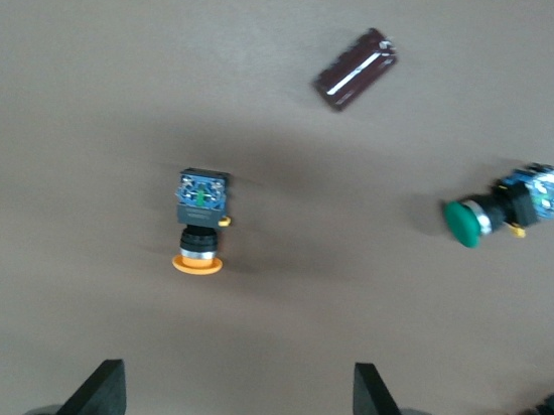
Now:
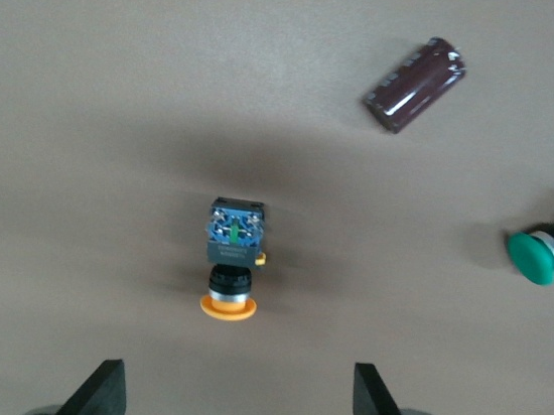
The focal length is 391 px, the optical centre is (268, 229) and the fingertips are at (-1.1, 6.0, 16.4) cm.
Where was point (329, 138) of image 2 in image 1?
[285, 116]
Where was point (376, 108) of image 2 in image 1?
[321, 89]
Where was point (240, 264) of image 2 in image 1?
[206, 225]
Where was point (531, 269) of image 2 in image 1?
[461, 233]
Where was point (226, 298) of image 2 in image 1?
[194, 255]
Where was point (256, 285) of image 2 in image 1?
[221, 245]
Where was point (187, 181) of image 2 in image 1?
[162, 153]
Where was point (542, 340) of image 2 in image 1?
[478, 301]
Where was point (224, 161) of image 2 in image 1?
[193, 136]
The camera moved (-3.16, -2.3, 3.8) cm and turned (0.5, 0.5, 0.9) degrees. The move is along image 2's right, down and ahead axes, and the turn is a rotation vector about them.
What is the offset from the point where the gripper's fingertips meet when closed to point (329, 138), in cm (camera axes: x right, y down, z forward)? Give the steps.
In image 1: (285, 116)
Lens distortion: small
Without the rotation = (285, 116) rotated by (-0.5, -0.5, -0.9) degrees = (280, 119)
Shift in x = 280 − 329 = -49 px
Pixels from centre = 280 − 268 = 12 px
Depth = (focal length × move right − pixels from centre × move ahead) ÷ shift = (391 × (-3.16) − 12 × 3.8) ÷ (-49) = (-1235.56 − 45.6) ÷ (-49) = -1281.16 ÷ (-49) = 26.1 cm
Right of the camera = (x − centre x) × depth ÷ focal length = (329 − 268) × 26.1 ÷ 391 = 4.1 cm
Down from the camera = (y − centre y) × depth ÷ focal length = (138 − 229) × 26.1 ÷ 391 = -6.1 cm
Offset = (right, down, depth) − fingertips = (4.1, -6.1, 26.1) − (-1.1, 6.0, 16.4) = (5.2, -12.1, 9.7) cm
Between the fingers? no
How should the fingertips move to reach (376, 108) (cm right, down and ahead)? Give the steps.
In image 1: (321, 89)
Lens distortion: small
Without the rotation = (321, 89) rotated by (-0.5, -0.5, -0.9) degrees = (315, 92)
Shift in x = 315 − 376 = -61 px
Pixels from centre = 315 − 268 = 47 px
Depth = (focal length × move right − pixels from centre × move ahead) ÷ shift = (391 × (-3.16) − 47 × 3.8) ÷ (-61) = (-1235.56 − 178.6) ÷ (-61) = -1414.16 ÷ (-61) = 23.2 cm
Right of the camera = (x − centre x) × depth ÷ focal length = (376 − 268) × 23.2 ÷ 391 = 6.4 cm
Down from the camera = (y − centre y) × depth ÷ focal length = (108 − 229) × 23.2 ÷ 391 = -7.2 cm
Offset = (right, down, depth) − fingertips = (6.4, -7.2, 23.2) − (-1.1, 6.0, 16.4) = (7.5, -13.2, 6.8) cm
Between the fingers? no
